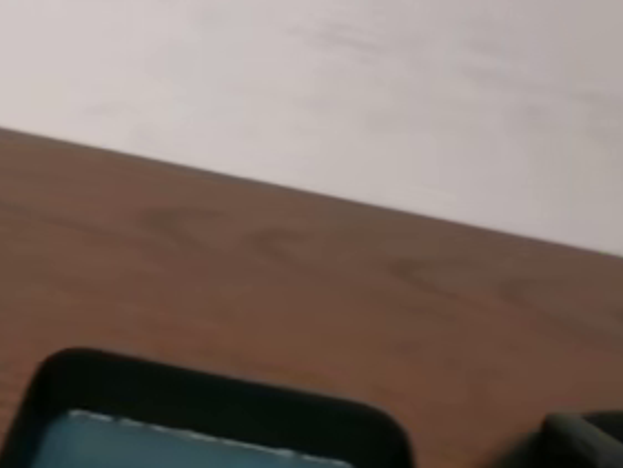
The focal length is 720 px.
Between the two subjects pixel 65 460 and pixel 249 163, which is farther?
pixel 249 163

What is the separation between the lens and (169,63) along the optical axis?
1.866 feet

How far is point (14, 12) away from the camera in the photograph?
1.747 ft

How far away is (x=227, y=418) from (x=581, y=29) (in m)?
0.438

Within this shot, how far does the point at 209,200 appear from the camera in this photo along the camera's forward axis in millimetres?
581

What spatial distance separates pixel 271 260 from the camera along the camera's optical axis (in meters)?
0.537

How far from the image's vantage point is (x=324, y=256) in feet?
1.859

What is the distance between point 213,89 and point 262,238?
0.432ft

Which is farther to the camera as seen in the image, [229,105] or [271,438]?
[229,105]

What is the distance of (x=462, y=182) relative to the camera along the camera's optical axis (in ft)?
2.167

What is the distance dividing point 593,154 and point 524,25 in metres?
0.144

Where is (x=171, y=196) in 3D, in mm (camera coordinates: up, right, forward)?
(31, -113, 569)

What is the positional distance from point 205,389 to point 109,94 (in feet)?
1.034

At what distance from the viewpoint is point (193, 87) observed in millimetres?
583

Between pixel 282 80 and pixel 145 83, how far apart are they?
0.113 meters

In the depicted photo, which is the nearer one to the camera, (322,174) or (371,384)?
(371,384)

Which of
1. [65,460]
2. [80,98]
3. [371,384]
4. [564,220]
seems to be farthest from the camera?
[564,220]

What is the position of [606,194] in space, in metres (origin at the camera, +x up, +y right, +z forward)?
(0.038, 0.269, 0.685)

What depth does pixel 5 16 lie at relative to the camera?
1.751ft

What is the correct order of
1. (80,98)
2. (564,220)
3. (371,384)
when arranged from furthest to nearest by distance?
(564,220) > (80,98) > (371,384)

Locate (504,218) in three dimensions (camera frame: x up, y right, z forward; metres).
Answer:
(0.015, 0.177, 0.687)

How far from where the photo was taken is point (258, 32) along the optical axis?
1.852 feet

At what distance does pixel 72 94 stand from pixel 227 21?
14.2 cm
